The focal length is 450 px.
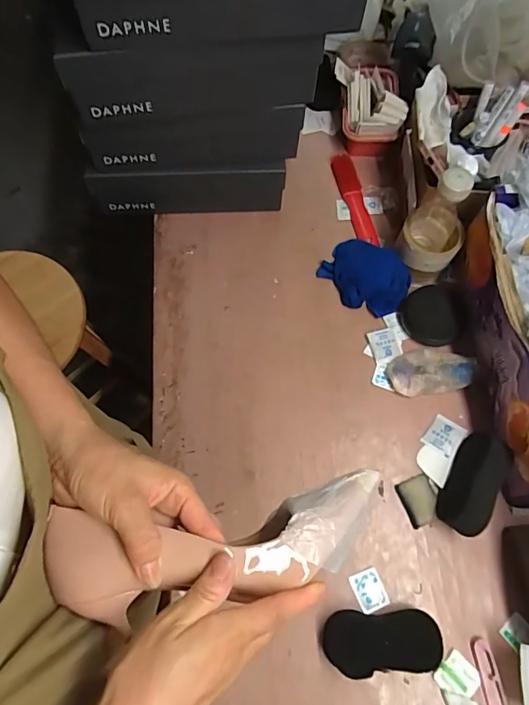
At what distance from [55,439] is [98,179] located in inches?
19.23

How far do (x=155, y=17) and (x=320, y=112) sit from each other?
440 millimetres

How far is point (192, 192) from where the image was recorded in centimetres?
70.9

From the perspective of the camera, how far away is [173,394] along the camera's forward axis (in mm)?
643

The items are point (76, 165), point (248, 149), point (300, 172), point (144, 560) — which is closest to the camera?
point (144, 560)

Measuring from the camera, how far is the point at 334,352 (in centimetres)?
67.7

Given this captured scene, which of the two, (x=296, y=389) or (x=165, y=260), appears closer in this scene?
(x=296, y=389)

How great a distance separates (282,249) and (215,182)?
0.15 meters

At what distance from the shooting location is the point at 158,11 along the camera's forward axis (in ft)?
1.46

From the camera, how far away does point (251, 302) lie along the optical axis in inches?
27.70

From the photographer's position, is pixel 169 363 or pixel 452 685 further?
pixel 169 363

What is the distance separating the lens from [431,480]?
1.968 ft

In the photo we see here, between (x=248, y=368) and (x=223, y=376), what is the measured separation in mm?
39

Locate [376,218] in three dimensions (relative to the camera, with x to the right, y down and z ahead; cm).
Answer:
(19.1, -23.0, 77.7)

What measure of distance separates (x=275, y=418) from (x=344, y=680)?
0.32 metres

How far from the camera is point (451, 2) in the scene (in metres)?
0.69

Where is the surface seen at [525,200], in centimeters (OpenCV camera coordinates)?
(33.6, -19.5, 58.3)

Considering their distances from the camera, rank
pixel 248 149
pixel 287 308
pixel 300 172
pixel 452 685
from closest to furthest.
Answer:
pixel 452 685 → pixel 248 149 → pixel 287 308 → pixel 300 172

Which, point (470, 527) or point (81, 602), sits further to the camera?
point (470, 527)

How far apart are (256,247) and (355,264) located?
16.2 cm

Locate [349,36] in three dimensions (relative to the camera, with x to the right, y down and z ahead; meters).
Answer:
(0.154, -0.571, 0.820)

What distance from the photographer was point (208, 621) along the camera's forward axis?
28.3 centimetres

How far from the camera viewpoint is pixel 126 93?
0.53 m
